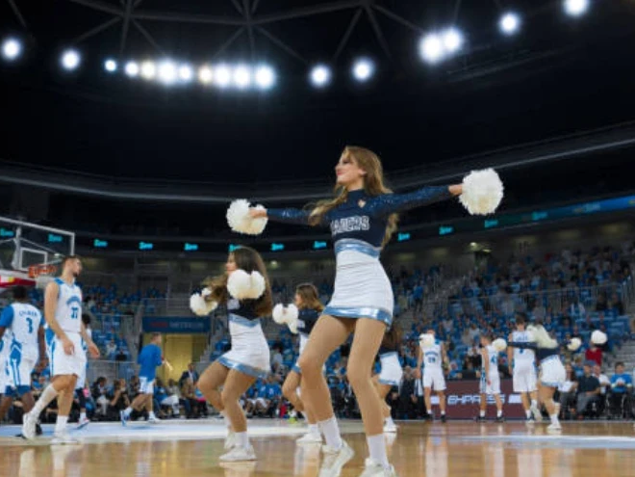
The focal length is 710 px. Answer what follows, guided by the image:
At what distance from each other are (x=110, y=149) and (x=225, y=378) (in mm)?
31379

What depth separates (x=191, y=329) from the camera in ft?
117

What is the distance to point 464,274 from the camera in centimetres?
3526

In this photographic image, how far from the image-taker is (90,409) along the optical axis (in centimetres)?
1953

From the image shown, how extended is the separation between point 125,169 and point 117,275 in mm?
6097

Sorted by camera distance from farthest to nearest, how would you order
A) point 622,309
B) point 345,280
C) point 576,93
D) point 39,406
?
1. point 576,93
2. point 622,309
3. point 39,406
4. point 345,280

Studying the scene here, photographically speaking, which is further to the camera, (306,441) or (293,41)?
(293,41)

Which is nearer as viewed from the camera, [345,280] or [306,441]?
[345,280]

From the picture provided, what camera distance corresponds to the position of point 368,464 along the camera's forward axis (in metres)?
4.07

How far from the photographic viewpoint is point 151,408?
57.8ft

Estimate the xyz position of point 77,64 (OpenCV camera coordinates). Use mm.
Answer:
(-10505, -7613, 31664)

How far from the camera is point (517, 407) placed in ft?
64.5

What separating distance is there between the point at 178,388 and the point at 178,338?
12626 mm

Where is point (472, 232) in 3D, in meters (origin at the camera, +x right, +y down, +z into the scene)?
(7.35, -0.27, 33.69)

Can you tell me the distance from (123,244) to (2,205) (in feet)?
20.2

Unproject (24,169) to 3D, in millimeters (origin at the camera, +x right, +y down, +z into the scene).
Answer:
(-13521, -3188, 33293)

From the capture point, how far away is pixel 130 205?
38575 mm

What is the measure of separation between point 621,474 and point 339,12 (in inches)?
1121

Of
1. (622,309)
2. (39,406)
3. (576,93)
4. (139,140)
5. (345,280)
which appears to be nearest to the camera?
(345,280)

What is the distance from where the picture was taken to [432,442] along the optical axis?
8902 mm

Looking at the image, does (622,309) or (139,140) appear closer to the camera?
(622,309)

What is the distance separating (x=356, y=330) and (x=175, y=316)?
32.6 metres

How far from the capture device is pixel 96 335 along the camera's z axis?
30.2m
